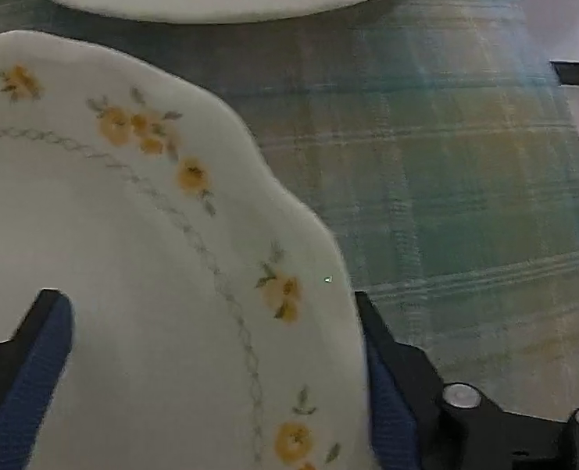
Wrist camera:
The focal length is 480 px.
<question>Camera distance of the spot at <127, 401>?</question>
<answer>approximately 11.4 cm</answer>
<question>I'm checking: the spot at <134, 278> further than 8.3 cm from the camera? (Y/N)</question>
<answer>Y</answer>
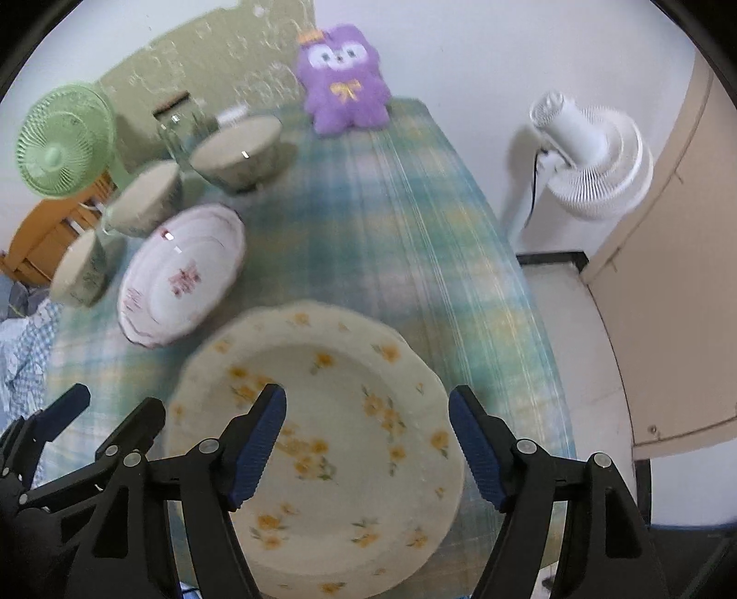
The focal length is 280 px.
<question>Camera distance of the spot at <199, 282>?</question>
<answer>approximately 26.5 cm</answer>
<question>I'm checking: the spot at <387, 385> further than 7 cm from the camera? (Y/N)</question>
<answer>Y</answer>
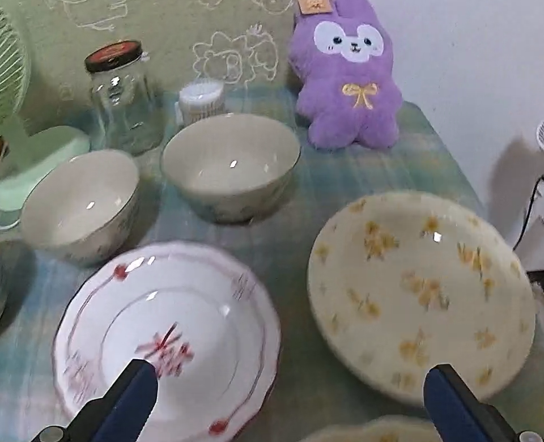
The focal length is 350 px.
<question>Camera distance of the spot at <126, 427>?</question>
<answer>approximately 7.7 cm</answer>
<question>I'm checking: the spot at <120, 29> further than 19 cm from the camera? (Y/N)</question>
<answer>Y</answer>
